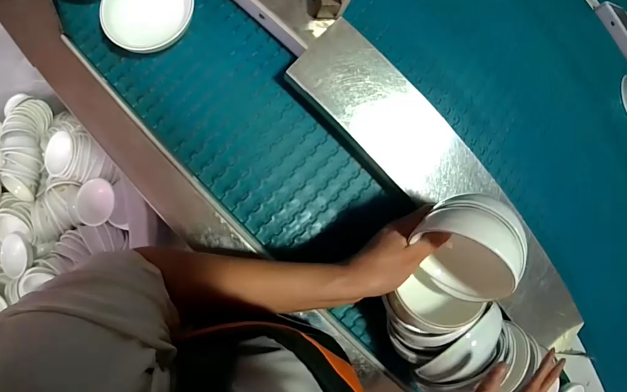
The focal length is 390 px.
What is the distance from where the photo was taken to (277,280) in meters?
0.33

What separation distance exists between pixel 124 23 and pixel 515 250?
1.534ft

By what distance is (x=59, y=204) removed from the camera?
763 mm

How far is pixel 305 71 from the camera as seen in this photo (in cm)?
42.0

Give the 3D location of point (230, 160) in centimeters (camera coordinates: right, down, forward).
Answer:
(-9.8, -4.1, 44.6)

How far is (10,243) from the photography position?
0.72 m

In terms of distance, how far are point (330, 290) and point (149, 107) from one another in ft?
0.99

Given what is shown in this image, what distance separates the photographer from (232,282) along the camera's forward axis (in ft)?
1.07

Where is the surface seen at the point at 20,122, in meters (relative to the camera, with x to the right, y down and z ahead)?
(-0.748, -0.164, 0.773)

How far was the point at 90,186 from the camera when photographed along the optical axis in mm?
765

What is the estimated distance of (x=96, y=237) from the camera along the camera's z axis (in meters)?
0.78

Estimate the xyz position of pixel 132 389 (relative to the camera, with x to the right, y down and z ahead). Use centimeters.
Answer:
(-6.6, 8.3, 13.2)

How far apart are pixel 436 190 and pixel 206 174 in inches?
10.82

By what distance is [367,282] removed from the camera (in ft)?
1.11

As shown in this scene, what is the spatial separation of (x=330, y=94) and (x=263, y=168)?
0.12 m

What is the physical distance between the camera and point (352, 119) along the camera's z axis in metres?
0.43
